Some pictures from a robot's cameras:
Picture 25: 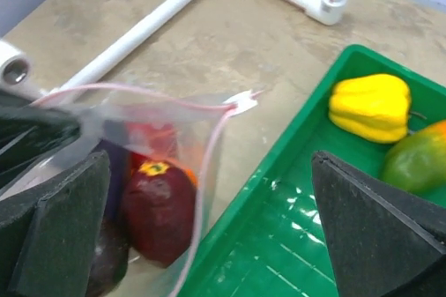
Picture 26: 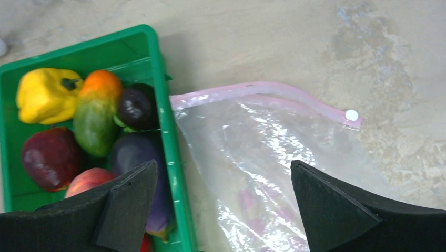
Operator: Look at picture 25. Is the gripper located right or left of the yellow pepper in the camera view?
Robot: left
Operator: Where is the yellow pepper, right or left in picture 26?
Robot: left
